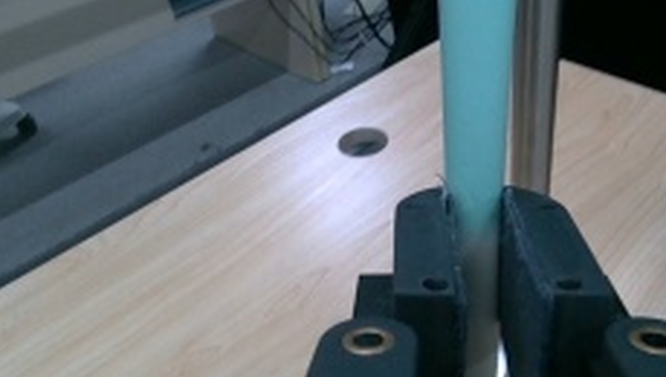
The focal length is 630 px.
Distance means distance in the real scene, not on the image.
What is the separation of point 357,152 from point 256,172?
0.097 m

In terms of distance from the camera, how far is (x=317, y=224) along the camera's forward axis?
532mm

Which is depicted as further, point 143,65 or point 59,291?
point 143,65

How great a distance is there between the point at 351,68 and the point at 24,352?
5.318ft

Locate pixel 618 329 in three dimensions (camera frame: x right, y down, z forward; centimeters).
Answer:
(3.3, 1.6, 6.9)

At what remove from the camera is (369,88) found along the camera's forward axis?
27.25 inches

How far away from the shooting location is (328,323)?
17.68 inches

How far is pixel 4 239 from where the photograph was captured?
1602 millimetres

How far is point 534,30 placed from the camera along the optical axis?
21.2 cm

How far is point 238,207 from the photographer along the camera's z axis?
567mm

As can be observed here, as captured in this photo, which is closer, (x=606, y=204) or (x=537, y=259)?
(x=537, y=259)

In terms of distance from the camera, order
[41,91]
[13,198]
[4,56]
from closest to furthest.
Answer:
1. [4,56]
2. [13,198]
3. [41,91]

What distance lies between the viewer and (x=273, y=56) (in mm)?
2076

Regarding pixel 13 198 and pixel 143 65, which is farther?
pixel 143 65

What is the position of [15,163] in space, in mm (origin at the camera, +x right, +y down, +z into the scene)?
(-865, -66, 1853)

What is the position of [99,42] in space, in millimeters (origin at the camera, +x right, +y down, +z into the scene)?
(-518, -329, 1501)

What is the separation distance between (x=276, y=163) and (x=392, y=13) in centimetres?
133.8

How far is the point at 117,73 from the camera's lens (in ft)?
7.219

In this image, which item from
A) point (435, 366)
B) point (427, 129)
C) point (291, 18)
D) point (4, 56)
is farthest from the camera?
point (291, 18)

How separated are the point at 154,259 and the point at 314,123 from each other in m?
0.215

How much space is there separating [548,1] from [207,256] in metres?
0.383

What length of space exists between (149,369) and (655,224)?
15.40 inches

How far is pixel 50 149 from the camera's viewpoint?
6.201 feet
